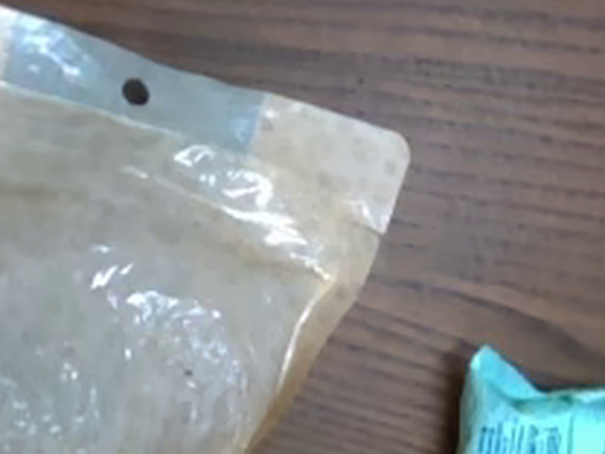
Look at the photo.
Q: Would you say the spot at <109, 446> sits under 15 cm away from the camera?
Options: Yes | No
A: No
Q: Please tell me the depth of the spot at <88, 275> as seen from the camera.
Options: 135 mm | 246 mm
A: 246 mm
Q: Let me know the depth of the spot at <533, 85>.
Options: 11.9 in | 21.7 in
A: 11.9 in
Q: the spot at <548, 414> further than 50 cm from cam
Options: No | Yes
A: No
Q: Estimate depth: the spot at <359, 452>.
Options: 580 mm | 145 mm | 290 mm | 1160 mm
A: 290 mm
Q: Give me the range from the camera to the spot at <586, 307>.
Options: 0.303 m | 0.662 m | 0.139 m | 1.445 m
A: 0.303 m
